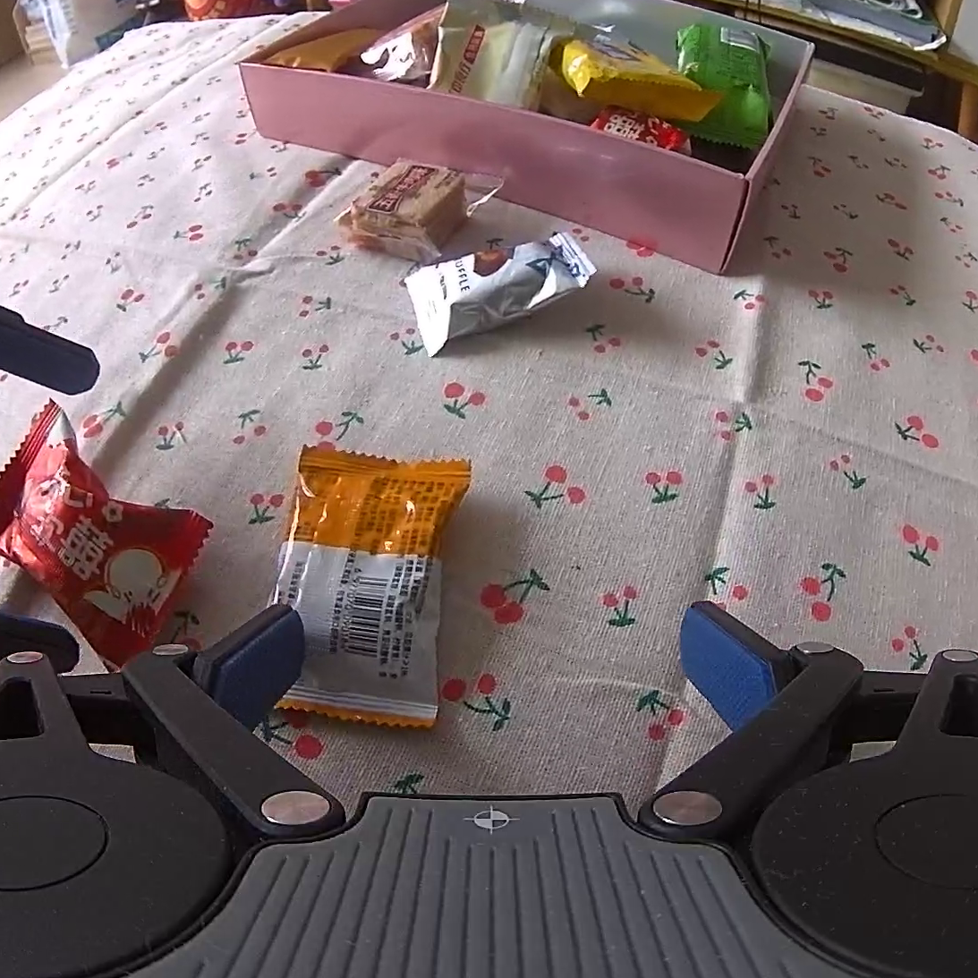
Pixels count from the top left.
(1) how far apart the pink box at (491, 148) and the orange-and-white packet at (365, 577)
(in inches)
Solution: Straight line: 7.2 inches.
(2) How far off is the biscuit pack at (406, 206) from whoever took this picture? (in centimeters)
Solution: Around 23.9 centimeters.
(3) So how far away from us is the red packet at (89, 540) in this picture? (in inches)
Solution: Depth: 6.1 inches.
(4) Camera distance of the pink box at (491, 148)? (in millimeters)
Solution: The depth is 252 millimeters.
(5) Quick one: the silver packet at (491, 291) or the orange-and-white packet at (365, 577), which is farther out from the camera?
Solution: The silver packet is more distant.
